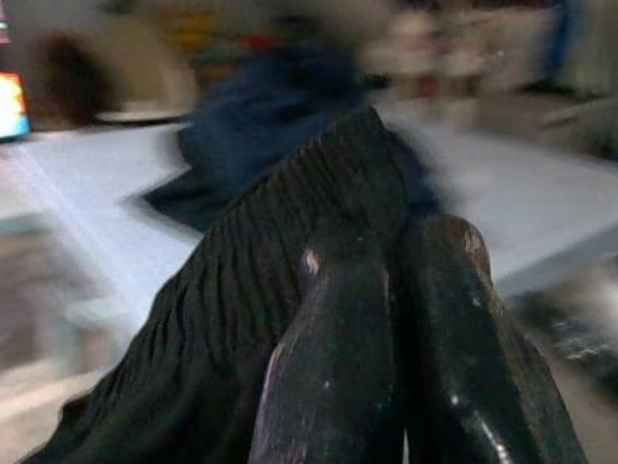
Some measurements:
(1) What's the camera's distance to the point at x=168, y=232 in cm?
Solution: About 55.9 cm
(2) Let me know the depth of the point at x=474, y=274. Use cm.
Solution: About 7.2 cm
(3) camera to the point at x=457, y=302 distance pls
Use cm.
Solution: About 6.7 cm
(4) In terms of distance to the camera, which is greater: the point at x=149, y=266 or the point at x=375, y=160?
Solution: The point at x=149, y=266
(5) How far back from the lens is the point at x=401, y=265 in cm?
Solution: About 8.2 cm
